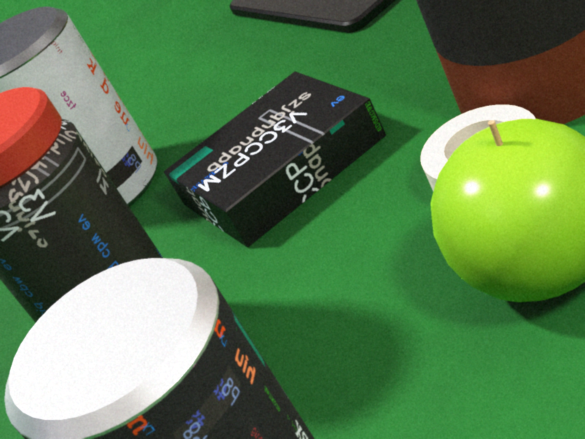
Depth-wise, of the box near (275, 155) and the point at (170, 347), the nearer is the point at (170, 347).
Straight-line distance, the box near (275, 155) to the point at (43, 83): 13.0cm.
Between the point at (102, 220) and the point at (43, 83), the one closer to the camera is the point at (102, 220).
